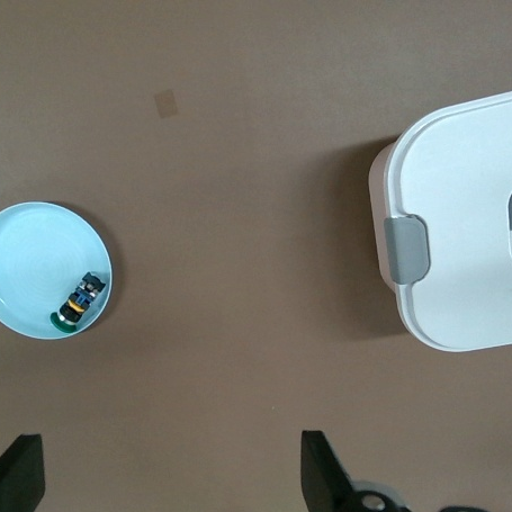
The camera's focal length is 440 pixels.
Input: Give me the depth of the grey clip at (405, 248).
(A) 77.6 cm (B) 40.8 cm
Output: (B)
